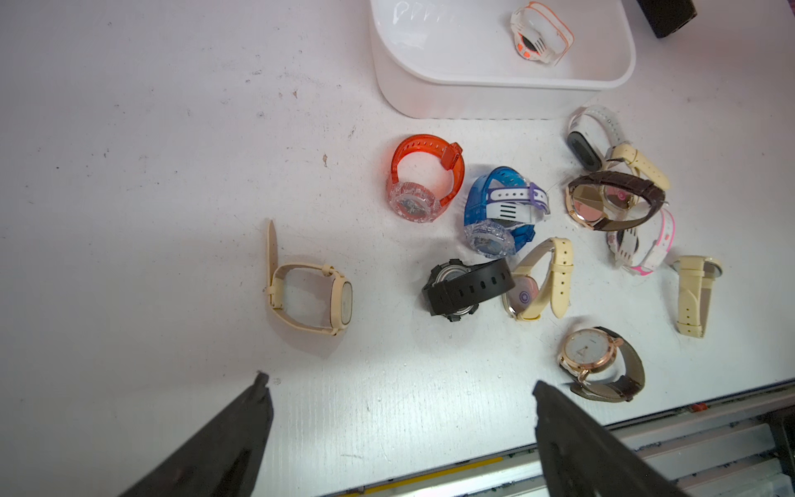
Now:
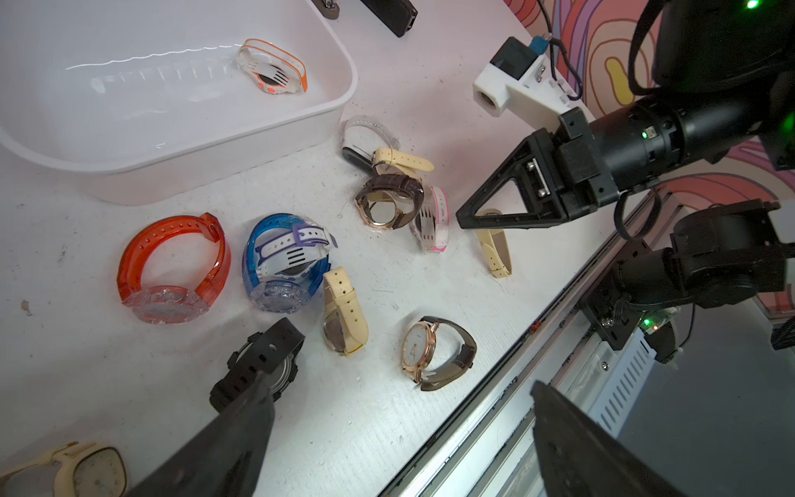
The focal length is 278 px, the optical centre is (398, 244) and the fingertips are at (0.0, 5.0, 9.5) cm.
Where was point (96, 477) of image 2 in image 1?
[344, 299]
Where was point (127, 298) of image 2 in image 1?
[395, 183]
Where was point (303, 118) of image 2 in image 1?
[562, 89]
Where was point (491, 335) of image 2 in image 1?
[652, 385]
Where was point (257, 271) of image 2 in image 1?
[485, 209]
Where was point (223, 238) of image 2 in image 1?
[462, 170]
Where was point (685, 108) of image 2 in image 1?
out of view
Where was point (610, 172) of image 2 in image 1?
out of view
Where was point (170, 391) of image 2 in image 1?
[386, 268]
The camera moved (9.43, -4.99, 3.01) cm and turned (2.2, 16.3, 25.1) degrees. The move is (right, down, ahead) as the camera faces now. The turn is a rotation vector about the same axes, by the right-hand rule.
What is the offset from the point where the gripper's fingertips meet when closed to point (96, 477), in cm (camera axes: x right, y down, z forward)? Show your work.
In image 1: (344, 299)
Lens distortion: small
With the camera's turn undone = (344, 299) rotated by (-2.2, -16.3, -25.1) degrees = (292, 353)
Shift in x = 292 - 96 = 196 px
Pixels from centre = 292 - 398 = -106 px
Depth = (focal length · move right - pixels from centre · move ahead) / shift = (278 · 9.43 - (-106) · 3.01) / 196 = (2621.54 - (-319.06)) / 196 = 2940.6 / 196 = 15.0 cm
Right of the camera ≈ -16.4 cm
Down from the camera ≈ 11.8 cm
Offset = (right, down, depth) - fingertips = (-16.4, 11.8, 15.0) - (0.0, 5.0, 9.5) = (-16.4, 6.8, 5.5) cm
Between the fingers? no
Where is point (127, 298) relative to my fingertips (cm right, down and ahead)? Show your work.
In image 1: (395, 183)
Lens distortion: small
With the camera's turn undone = (395, 183) rotated by (-2.2, -16.3, -25.1) degrees = (291, 216)
Shift in x = 291 - 127 = 164 px
Pixels from centre = 291 - 398 = -107 px
Depth = (focal length · move right - pixels from centre · move ahead) / shift = (278 · 9.43 - (-107) · 3.01) / 164 = (2621.54 - (-322.07)) / 164 = 2943.61 / 164 = 17.9 cm
Right of the camera ≈ -17.5 cm
Down from the camera ≈ 3.3 cm
Offset = (right, down, depth) - fingertips = (-17.5, 3.3, 17.9) - (0.0, 5.0, 9.5) = (-17.5, -1.7, 8.4) cm
Between the fingers? no
